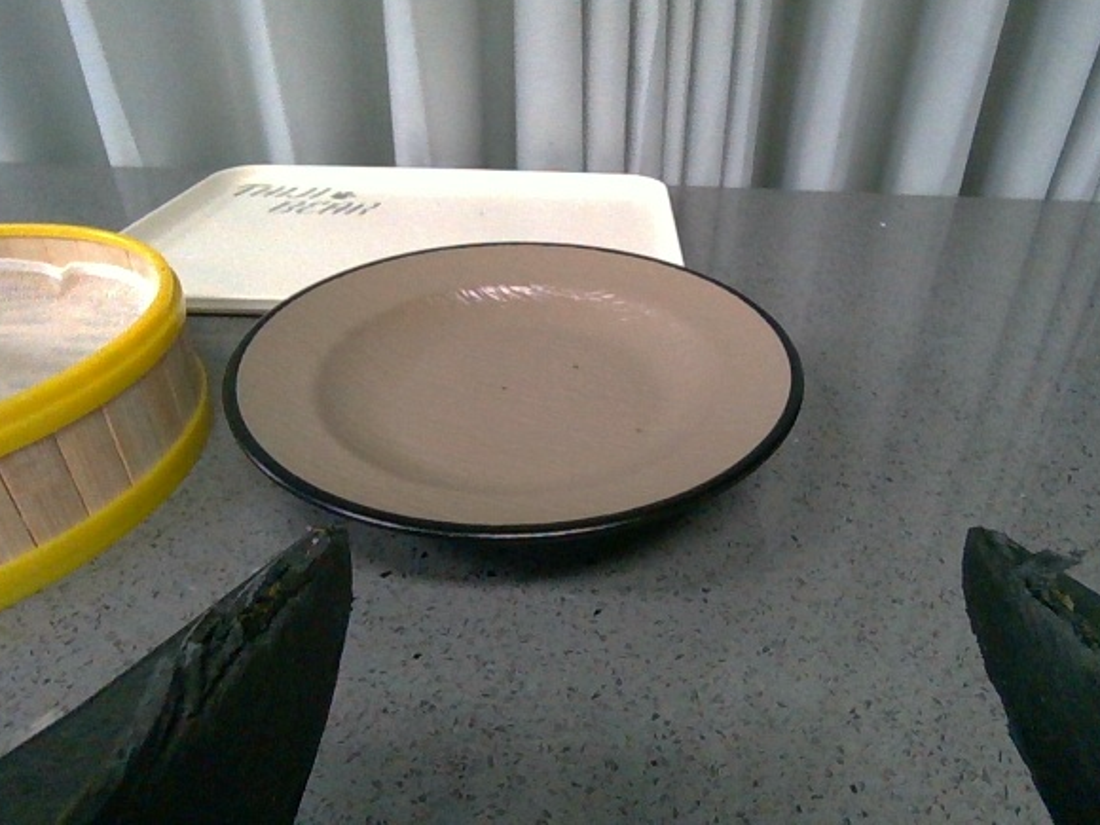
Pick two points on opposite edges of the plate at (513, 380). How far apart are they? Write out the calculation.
Physical size ≈ 20.9 cm
Edges: (224, 392), (803, 392)
Size in the image = 803 - 224 = 579 px
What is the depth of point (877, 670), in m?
0.230
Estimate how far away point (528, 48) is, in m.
0.630
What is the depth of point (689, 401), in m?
0.309
